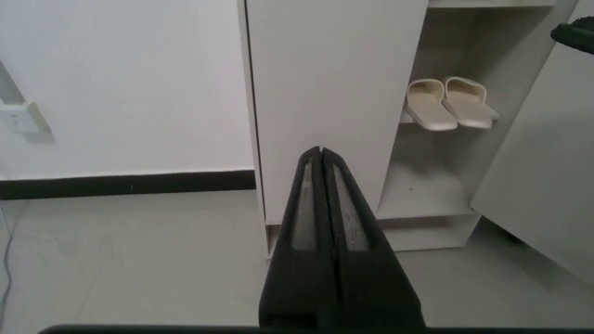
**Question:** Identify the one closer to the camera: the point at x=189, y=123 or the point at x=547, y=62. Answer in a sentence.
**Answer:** In the depth comparison of the point at x=189, y=123 and the point at x=547, y=62, the closer one is the point at x=547, y=62.

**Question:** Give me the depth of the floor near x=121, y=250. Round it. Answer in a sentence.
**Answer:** The camera is separated from the floor near x=121, y=250 by 77 cm.

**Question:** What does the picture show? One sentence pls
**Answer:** A dark gripper points toward a white cabinet with an open section holding a pair of light-coloured slippers, in a room with a pale tiled floor.

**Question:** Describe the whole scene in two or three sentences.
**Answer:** A white cabinet stands against a white wall with a black baseboard, and its right side is open with a pair of pale slippers on a shelf. The floor is light tile, and there's a white box-like fitting on the wall at the left. Dark gripper fingers stick up from the bottom centre of the view.

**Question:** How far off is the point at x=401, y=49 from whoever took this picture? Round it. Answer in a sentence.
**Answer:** The z-distance from the camera to the point at x=401, y=49 is 43 cm.

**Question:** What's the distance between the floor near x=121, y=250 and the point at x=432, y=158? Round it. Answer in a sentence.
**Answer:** The distance of the floor near x=121, y=250 from the point at x=432, y=158 is about 85 cm.

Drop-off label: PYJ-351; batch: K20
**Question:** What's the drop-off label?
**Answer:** The drop-off label is PYJ-351.

